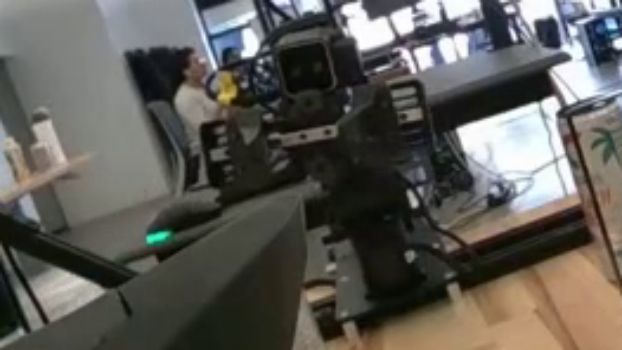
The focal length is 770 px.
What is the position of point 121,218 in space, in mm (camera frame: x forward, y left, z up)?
(5307, 1183, -263)

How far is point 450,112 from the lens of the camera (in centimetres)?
121.5

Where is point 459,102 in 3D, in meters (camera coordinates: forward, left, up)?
(1.208, -0.240, 0.115)

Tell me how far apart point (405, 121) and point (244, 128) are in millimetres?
124

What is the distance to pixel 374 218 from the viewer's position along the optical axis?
77.4 centimetres

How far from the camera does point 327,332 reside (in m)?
0.785

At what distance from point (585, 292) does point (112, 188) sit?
4.991 metres

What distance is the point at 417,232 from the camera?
0.858 m

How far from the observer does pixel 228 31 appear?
5.260 m

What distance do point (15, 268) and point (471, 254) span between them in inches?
17.25

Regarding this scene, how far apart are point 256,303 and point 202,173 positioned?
53.8 centimetres

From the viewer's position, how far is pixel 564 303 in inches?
25.73

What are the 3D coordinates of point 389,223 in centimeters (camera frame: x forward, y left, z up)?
(77.7, -8.1, -4.7)

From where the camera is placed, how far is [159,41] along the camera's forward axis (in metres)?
5.315

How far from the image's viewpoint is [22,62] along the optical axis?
5366 mm

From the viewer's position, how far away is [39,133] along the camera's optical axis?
3.214 m

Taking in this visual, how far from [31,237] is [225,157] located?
0.258 metres

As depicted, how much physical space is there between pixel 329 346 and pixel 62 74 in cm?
493.0
